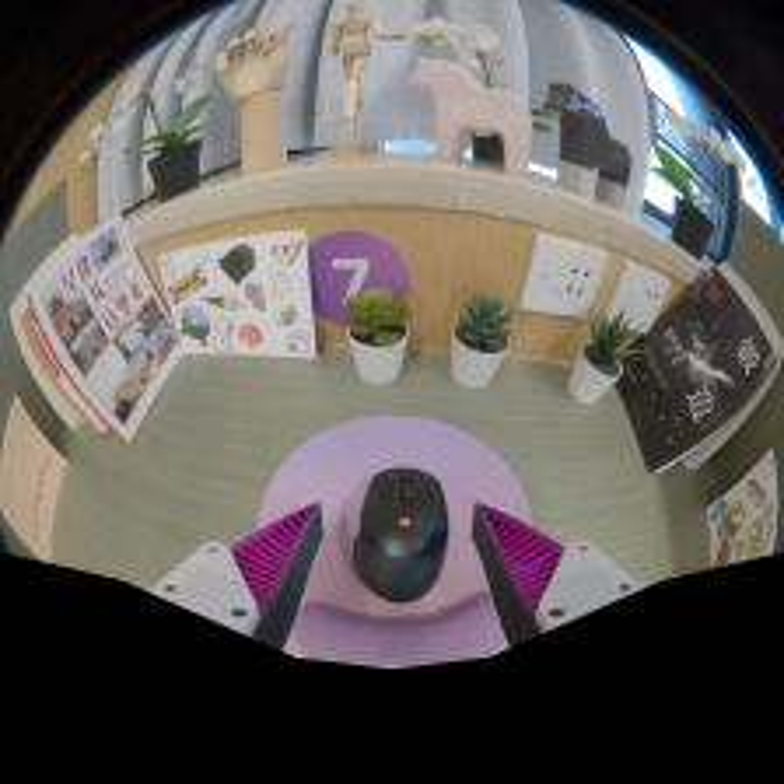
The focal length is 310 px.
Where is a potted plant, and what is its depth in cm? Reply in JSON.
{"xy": [379, 316], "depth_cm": 28.1}
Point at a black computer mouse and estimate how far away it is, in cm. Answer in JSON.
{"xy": [404, 526], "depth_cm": 19.0}
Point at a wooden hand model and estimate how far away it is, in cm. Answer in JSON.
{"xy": [264, 145], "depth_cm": 23.0}
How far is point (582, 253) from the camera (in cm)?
24.4
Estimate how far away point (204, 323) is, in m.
0.334
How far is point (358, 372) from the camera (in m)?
0.345
